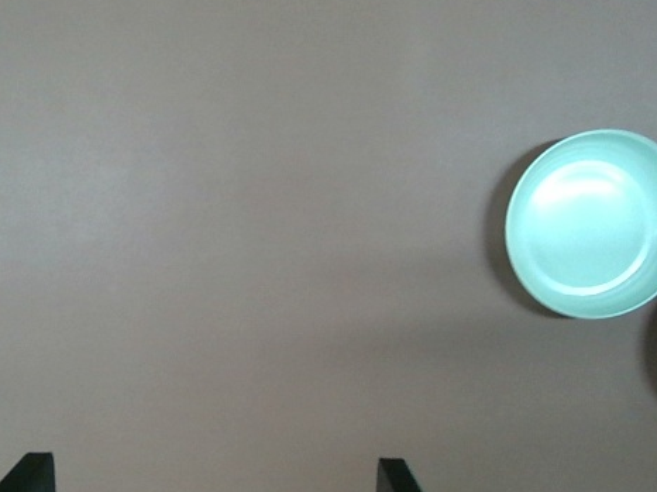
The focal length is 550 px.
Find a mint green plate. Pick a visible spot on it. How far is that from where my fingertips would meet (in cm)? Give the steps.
Where the fingertips would meet: at (216, 484), depth ≈ 16.4 cm
Mint green plate: at (602, 207), depth ≈ 58.7 cm
Ahead = object depth - fingertip depth = 58.7 - 16.4 = 42.3 cm
Right of the fingertips ≈ 39.1 cm
Down from the fingertips ≈ -13.8 cm
Distance = √(ahead² + right² + down²) = √(42.3² + 39.1² + (-13.8)²) = 59.2 cm
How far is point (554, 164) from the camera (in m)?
0.578
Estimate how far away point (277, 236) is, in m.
0.597
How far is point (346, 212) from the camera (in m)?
0.595
